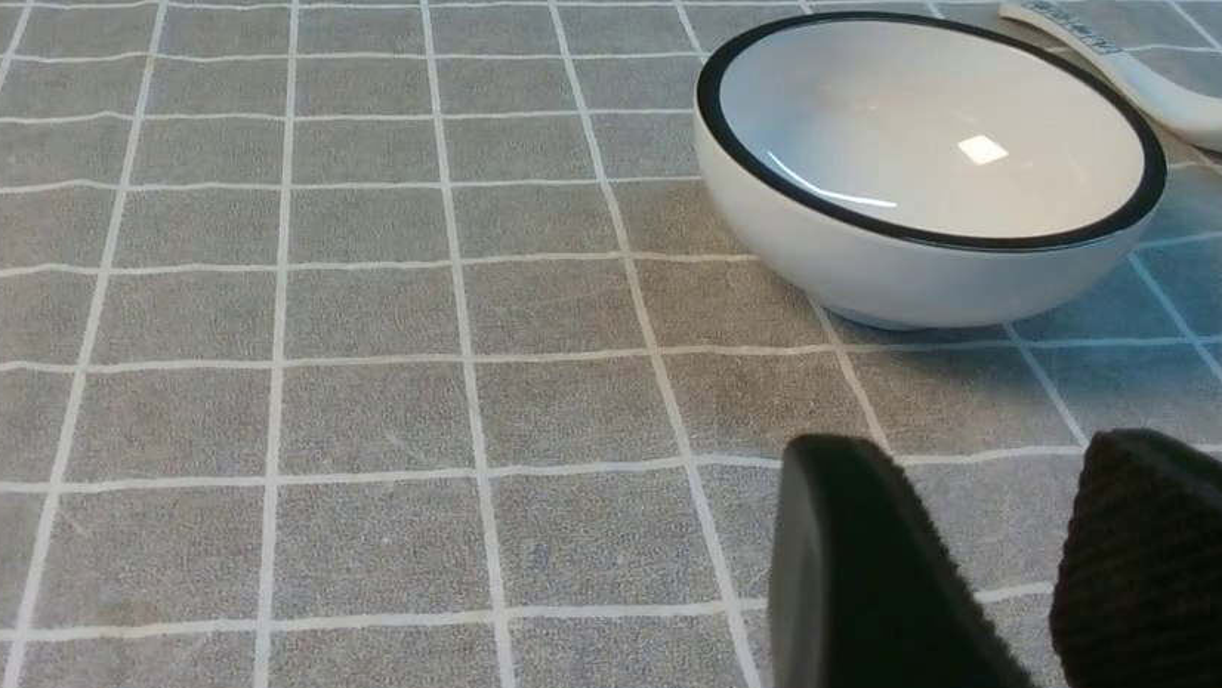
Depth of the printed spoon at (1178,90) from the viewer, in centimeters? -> 44.4 cm from the camera.
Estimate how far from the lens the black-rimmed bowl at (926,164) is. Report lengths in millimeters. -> About 367 mm.
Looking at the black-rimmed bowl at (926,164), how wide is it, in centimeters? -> Around 10.9 cm, I'd say.
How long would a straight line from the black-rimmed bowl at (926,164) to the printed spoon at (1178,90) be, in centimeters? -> Roughly 13.6 cm in a straight line.
